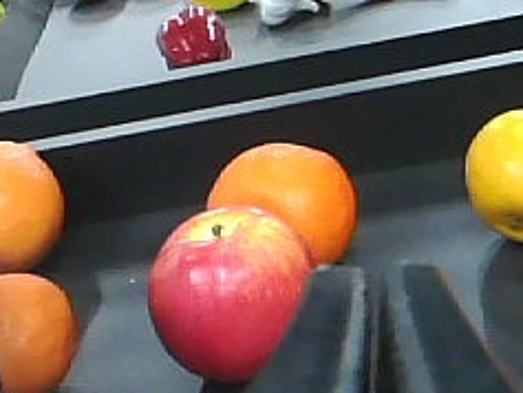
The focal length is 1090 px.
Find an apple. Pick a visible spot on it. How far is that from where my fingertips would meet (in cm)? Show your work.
Where the fingertips would meet: at (370, 346), depth ≈ 12.0 cm
Apple: at (230, 272), depth ≈ 59.6 cm
Ahead = object depth − fingertip depth = 59.6 − 12.0 = 47.6 cm
Right of the fingertips ≈ -7.6 cm
Down from the fingertips ≈ 7.9 cm
Distance = √(ahead² + right² + down²) = √(47.6² + (-7.6)² + 7.9²) = 48.8 cm
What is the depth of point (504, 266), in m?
0.687
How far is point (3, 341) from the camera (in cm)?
61.1
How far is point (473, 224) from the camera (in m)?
0.748
